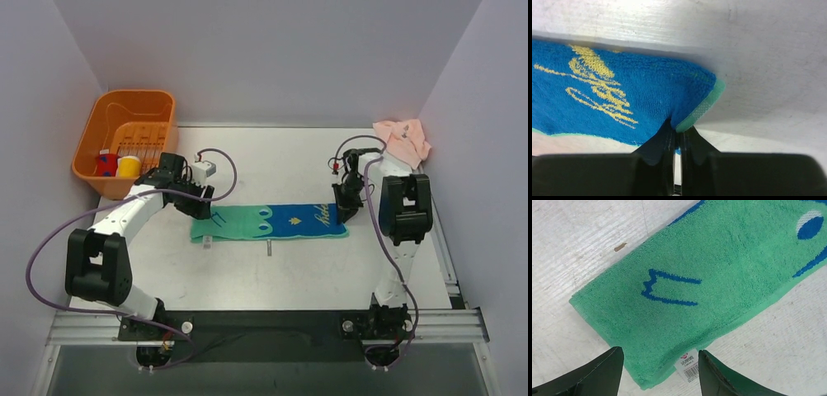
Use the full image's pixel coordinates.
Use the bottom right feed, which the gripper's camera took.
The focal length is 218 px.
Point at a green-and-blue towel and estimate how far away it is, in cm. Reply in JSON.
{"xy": [723, 271], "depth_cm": 21.5}
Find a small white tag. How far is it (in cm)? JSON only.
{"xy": [687, 362], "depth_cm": 24.2}
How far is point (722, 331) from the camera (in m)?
0.238
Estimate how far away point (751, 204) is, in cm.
19.9
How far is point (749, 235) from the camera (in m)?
0.207
